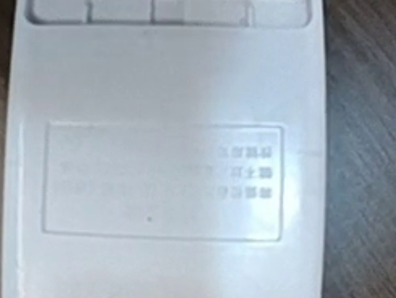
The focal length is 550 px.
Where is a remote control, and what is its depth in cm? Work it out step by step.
Location: (167, 230)
Opposite edges: (6, 194), (322, 199)
Size in pixels = √((322 - 6)² + (199 - 194)²) = 316 px
True size ≈ 5.2 cm
Distance from the camera = focal length × true size / size in pixels = 550 × 5.2 / 316 = 9.1 cm
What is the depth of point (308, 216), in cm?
8.3
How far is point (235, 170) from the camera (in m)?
0.085
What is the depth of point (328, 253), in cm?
9.7
